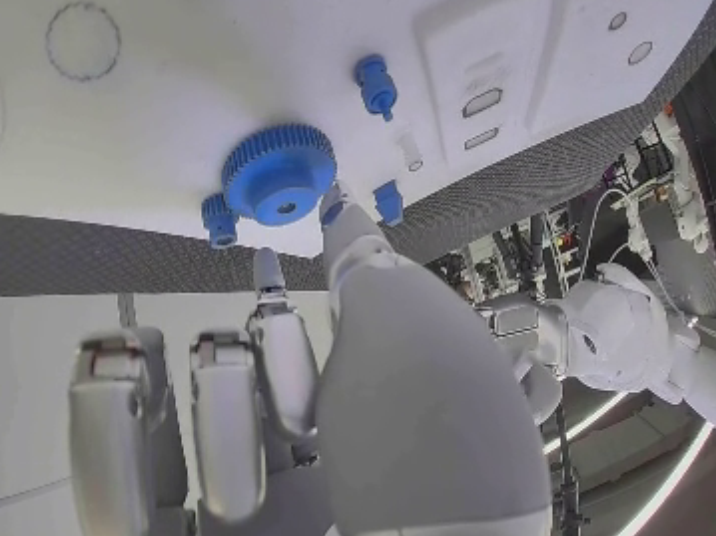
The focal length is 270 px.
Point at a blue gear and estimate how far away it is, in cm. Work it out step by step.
Pixel: (280, 174)
Edge pixels: (224, 193), (334, 157)
Apparent size = √((334 − 224)² + (193 − 157)²) = 116 px
Physical size ≈ 5.7 cm
Distance from the camera = focal length × physical size / apparent size = 270 × 5.7 / 116 = 13.3 cm
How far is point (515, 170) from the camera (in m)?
0.25
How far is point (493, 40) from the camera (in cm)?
8.2
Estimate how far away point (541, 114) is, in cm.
14.0
